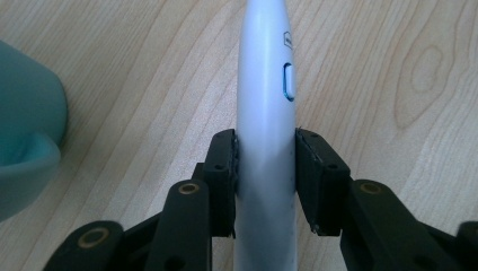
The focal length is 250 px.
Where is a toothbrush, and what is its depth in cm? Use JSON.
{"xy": [265, 130], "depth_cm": 8.8}
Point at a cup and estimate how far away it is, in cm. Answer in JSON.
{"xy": [26, 147], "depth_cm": 9.5}
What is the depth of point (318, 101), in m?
0.117
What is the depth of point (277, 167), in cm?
8.8
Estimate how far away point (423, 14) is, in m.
0.119
